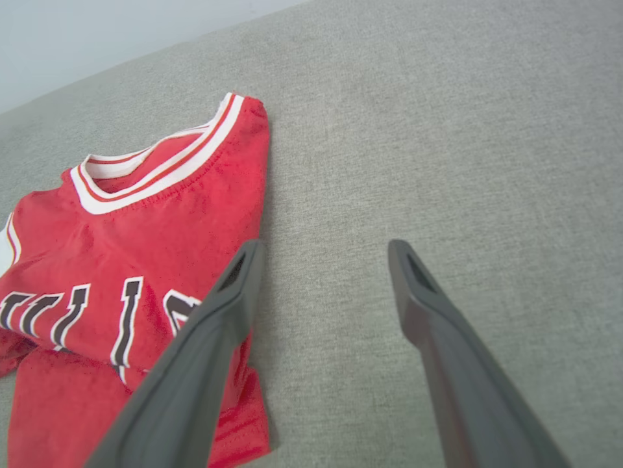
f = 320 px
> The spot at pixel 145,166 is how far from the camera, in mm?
238 millimetres.
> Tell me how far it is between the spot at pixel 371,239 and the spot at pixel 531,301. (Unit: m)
0.086 metres.
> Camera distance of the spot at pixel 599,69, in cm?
19.7 centimetres.
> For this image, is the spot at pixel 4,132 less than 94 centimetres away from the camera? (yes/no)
Yes.
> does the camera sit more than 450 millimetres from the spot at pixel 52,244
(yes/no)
No.
